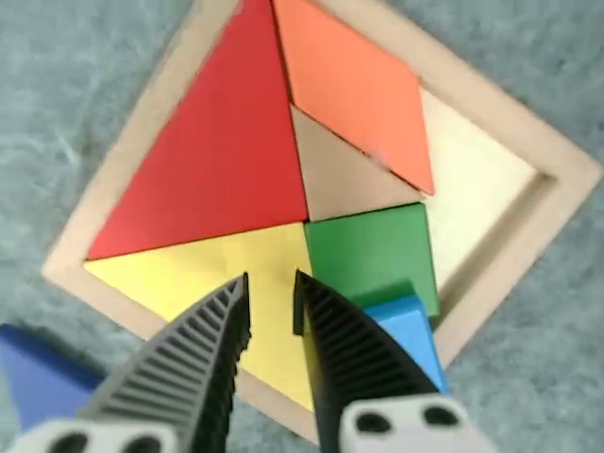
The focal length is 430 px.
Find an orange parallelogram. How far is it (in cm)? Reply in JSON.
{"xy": [354, 85], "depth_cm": 11.7}
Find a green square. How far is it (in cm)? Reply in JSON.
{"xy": [373, 249], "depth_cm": 12.5}
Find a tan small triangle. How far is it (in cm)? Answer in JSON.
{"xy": [340, 180], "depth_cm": 12.2}
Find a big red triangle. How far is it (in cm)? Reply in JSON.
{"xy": [218, 160], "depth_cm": 12.2}
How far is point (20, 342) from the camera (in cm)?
13.7
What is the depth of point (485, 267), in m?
0.126
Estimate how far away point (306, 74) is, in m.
0.117
